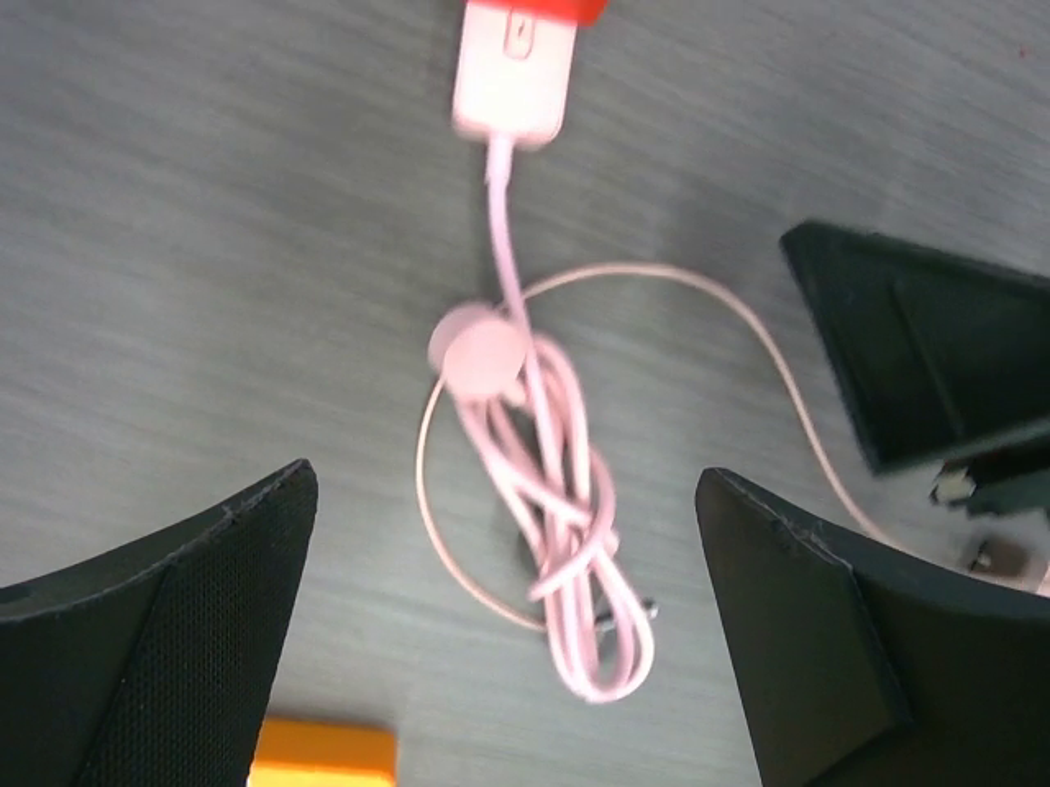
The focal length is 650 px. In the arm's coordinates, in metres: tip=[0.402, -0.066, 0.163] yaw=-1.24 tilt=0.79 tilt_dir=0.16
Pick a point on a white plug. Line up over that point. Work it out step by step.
White plug: pixel (515, 53)
Where the gripper would land: (462, 413)
Error right in the picture ≈ 0.020 m
Error up in the picture ≈ 0.141 m
Picture right, in the arm's axes = (cos(yaw), sin(yaw)) = (cos(-1.24), sin(-1.24)) = (0.325, -0.946)
Picture up, in the arm's axes = (-sin(yaw), cos(yaw)) = (0.946, 0.325)
Move = error right × picture right + error up × picture up = 0.020 × (0.325, -0.946) + 0.141 × (0.946, 0.325) = (0.140, 0.027) m
Goal = tip + move = (0.402, -0.066) + (0.140, 0.027) = (0.542, -0.039) m
Length of the move = √(0.140² + 0.027²) = 0.143 m
Lined up to begin with (within 0.02 m)? 0.143 ≥ 0.02, so no
